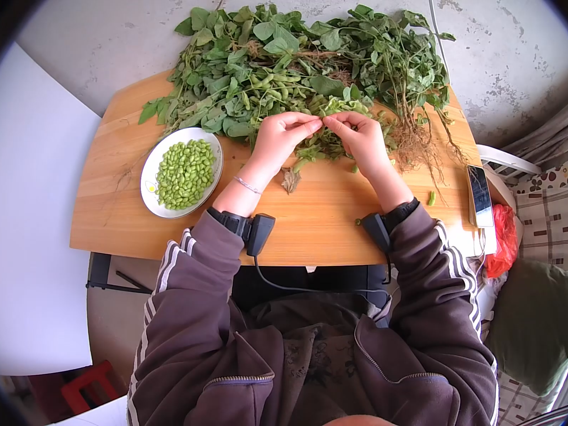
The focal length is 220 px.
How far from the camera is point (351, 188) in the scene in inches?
15.53

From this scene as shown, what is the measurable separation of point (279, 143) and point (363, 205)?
0.191 m

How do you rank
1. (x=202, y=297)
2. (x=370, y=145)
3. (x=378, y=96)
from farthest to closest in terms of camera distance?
1. (x=378, y=96)
2. (x=370, y=145)
3. (x=202, y=297)

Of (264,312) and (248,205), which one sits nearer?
(248,205)

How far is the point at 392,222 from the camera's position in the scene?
32.3cm

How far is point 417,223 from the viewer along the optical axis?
29.4 centimetres

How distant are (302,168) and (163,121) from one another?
15.36 inches

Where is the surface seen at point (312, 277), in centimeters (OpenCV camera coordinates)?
(7.8, 17.4, 57.4)

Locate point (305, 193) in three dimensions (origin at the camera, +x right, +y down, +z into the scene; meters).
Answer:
(0.040, -0.035, 0.397)

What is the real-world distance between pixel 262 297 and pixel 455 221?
0.480m

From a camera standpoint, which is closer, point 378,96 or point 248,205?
point 248,205

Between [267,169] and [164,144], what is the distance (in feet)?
0.924

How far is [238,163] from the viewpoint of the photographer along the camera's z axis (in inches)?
17.02

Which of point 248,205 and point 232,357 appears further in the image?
point 248,205

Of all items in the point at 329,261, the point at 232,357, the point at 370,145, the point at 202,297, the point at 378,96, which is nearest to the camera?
the point at 232,357

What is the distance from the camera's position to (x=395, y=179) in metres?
0.313

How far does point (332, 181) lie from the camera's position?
400 millimetres

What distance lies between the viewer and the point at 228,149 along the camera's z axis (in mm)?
429

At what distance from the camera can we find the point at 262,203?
403mm

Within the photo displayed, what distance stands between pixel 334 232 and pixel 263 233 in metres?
0.125

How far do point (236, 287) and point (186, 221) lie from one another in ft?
0.844

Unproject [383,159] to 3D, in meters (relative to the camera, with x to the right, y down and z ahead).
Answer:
(0.156, -0.086, 0.315)

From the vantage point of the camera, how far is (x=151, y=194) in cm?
40.8
